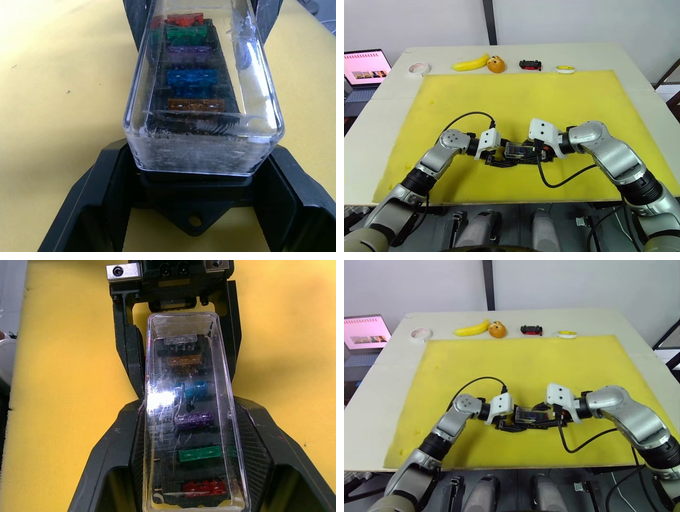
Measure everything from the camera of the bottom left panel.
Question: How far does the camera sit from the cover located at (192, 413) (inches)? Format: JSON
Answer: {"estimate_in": 4}

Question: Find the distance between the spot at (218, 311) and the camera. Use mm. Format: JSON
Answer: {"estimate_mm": 134}

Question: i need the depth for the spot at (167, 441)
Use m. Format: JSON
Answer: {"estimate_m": 0.09}

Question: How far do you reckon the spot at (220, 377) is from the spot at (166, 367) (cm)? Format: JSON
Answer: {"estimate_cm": 3}

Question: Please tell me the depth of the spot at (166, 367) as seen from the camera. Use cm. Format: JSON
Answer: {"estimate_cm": 10}

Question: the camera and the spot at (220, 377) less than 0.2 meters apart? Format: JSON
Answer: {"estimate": true}

